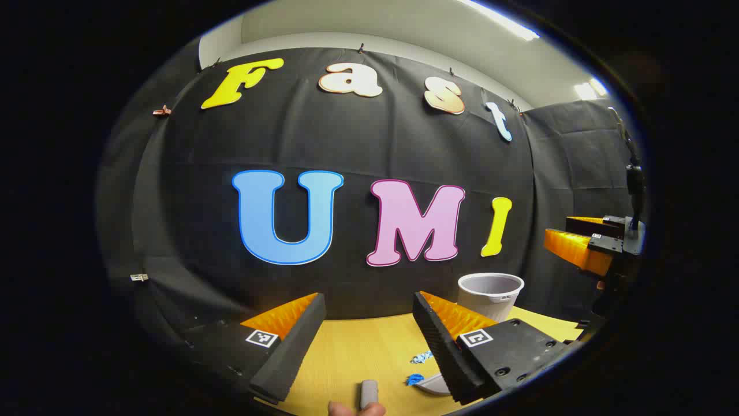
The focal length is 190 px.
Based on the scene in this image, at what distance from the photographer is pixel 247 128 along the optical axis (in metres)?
0.367

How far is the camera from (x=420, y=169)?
483 mm

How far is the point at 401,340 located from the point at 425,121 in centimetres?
76.1

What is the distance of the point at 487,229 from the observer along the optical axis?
558 mm

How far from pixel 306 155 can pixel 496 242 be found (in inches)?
28.45

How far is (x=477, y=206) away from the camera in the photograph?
0.544 metres

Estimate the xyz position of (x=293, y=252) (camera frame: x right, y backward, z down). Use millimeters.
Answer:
(-192, -438, 118)

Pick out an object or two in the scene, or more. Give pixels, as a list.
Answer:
- wooden desktop (358, 352)
- white garbage bin (491, 294)

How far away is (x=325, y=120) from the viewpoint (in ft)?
1.367

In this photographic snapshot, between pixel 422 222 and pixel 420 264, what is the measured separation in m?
0.152

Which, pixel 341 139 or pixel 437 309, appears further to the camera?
pixel 341 139

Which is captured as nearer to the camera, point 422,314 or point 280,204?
point 422,314

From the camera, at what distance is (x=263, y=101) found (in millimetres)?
364

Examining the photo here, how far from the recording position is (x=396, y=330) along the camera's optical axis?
0.494 meters

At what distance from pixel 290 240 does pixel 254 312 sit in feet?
1.093

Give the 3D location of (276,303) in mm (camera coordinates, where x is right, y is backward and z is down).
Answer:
(-272, -435, 303)

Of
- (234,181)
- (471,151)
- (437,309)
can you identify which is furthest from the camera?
(471,151)

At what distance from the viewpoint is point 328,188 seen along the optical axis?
1.434ft
